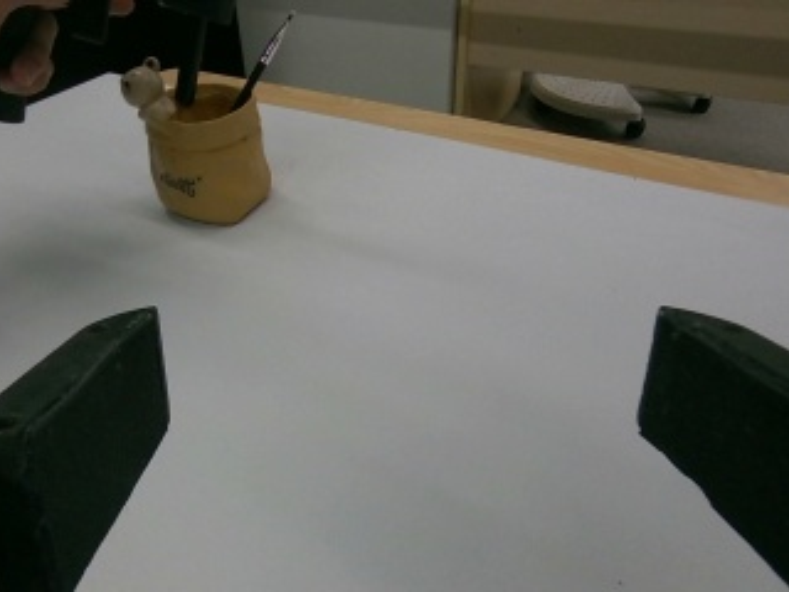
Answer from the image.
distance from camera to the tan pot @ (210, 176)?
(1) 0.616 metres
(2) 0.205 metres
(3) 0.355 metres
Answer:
(3)
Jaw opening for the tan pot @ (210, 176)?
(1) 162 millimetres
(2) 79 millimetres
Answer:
(2)
